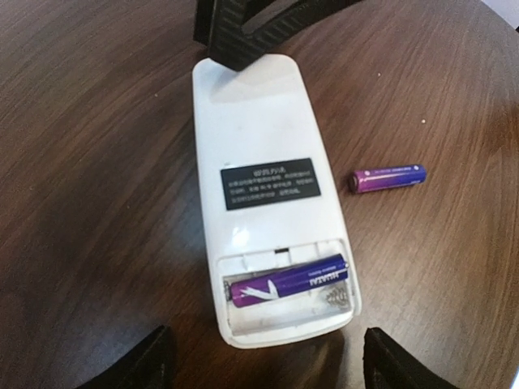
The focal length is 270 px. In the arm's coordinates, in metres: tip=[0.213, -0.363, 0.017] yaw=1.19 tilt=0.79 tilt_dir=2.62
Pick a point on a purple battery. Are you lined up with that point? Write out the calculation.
Purple battery: at (276, 285)
Going straight down, the gripper lands at: (269, 343)
Gap right in the picture ~ 0.002 m
Gap up in the picture ~ 0.022 m
Picture right, in the arm's axes = (cos(yaw), sin(yaw)) = (cos(1.19), sin(1.19)) = (0.372, 0.928)
Picture up, in the arm's axes = (-sin(yaw), cos(yaw)) = (-0.928, 0.372)
Move = gap right * picture right + gap up * picture up = 0.002 * (0.372, 0.928) + 0.022 * (-0.928, 0.372) = (-0.020, 0.010) m
Target = tip + move = (0.213, -0.363) + (-0.020, 0.010) = (0.193, -0.353) m
Distance to move = sqrt((-0.020)**2 + 0.010**2) = 0.022 m
Lined up (within 0.02 m)? 0.022 >= 0.02, so no
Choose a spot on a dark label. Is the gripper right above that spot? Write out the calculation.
Dark label: at (255, 185)
Going straight down, the gripper lands at: (269, 343)
Gap right in the picture ~ -0.007 m
Gap up in the picture ~ 0.058 m
Picture right, in the arm's axes = (cos(yaw), sin(yaw)) = (cos(1.19), sin(1.19)) = (0.372, 0.928)
Picture up, in the arm's axes = (-sin(yaw), cos(yaw)) = (-0.928, 0.372)
Move = gap right * picture right + gap up * picture up = -0.007 * (0.372, 0.928) + 0.058 * (-0.928, 0.372) = (-0.056, 0.015) m
Target = tip + move = (0.213, -0.363) + (-0.056, 0.015) = (0.157, -0.348) m
Distance to move = sqrt((-0.056)**2 + 0.015**2) = 0.058 m
Lined up (within 0.02 m)? 0.058 >= 0.02, so no
